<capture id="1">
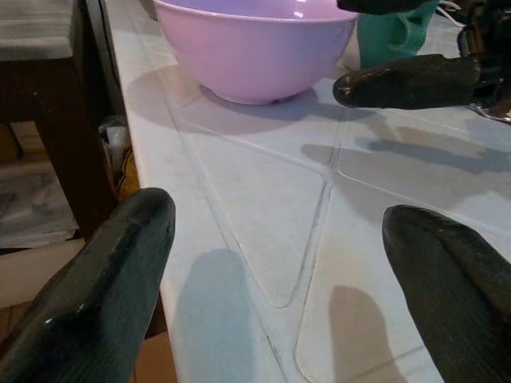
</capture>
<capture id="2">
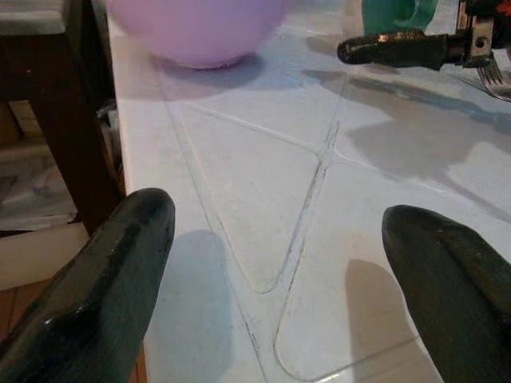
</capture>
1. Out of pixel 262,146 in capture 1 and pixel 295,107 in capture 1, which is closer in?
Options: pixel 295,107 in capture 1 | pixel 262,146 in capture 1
pixel 262,146 in capture 1
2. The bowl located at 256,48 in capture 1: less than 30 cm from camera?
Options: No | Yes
Yes
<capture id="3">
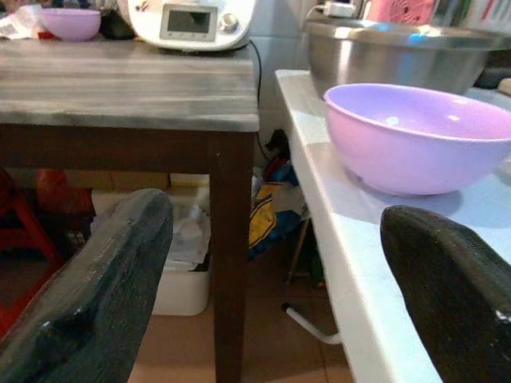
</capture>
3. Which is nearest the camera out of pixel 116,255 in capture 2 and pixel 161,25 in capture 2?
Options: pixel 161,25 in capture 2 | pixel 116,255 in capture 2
pixel 116,255 in capture 2
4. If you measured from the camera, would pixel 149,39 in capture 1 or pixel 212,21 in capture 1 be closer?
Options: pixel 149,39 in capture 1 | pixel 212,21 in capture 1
pixel 212,21 in capture 1
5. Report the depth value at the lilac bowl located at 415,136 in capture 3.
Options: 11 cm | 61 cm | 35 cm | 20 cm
20 cm
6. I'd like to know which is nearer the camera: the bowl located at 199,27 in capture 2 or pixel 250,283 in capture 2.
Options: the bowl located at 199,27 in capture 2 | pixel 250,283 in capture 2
pixel 250,283 in capture 2
